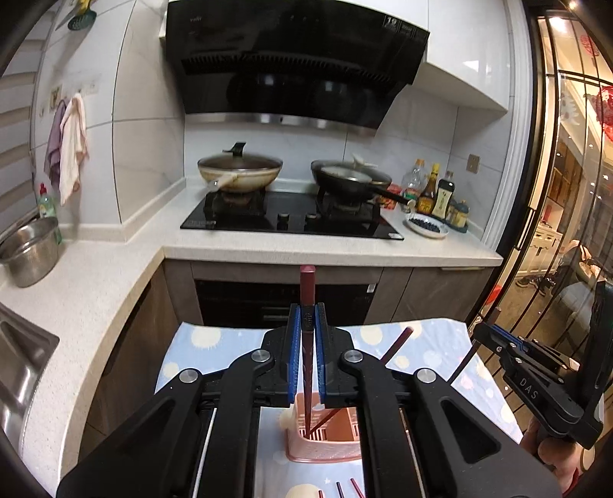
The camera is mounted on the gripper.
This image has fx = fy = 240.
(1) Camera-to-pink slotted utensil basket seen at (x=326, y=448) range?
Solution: ~18.5 centimeters
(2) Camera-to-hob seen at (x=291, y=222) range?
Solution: ~78.5 centimeters
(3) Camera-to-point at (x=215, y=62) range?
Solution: ~60.4 centimeters
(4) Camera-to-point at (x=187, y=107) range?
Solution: ~79.6 centimeters
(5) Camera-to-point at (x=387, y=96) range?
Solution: ~79.9 centimeters
